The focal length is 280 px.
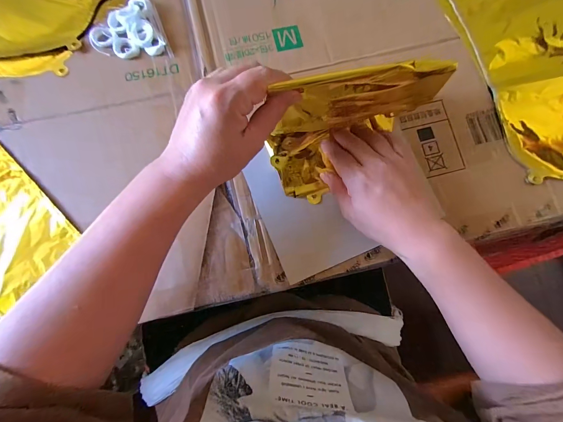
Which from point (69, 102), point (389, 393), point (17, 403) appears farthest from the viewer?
point (69, 102)

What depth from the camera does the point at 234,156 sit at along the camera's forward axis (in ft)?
0.744

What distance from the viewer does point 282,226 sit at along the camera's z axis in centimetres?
31.7

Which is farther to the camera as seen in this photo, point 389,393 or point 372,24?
point 372,24

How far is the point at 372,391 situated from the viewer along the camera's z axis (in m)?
0.308

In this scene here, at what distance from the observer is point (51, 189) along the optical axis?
1.071 ft

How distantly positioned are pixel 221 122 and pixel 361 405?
304 mm

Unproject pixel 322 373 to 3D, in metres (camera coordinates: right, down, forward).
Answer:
(0.047, 0.186, 0.320)

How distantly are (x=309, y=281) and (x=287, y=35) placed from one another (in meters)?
0.306

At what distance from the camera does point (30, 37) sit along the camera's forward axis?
1.190 ft

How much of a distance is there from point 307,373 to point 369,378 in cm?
7.7

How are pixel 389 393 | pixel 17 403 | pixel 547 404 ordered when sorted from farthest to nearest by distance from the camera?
pixel 389 393
pixel 547 404
pixel 17 403

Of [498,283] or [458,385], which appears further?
[458,385]

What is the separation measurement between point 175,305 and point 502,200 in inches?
15.27

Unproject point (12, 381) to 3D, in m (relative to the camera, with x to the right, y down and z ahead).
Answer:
(-0.161, 0.103, 0.176)

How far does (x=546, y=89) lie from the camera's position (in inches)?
13.00

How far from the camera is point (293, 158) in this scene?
32.6cm

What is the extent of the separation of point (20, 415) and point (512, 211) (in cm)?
46.4

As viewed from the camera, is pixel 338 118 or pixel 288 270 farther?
pixel 288 270

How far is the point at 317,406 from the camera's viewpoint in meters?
0.272

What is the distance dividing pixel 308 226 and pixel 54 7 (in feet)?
1.384

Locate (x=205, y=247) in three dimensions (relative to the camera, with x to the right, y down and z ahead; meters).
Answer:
(-0.083, 0.040, 0.313)

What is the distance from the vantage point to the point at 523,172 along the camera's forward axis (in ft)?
1.054
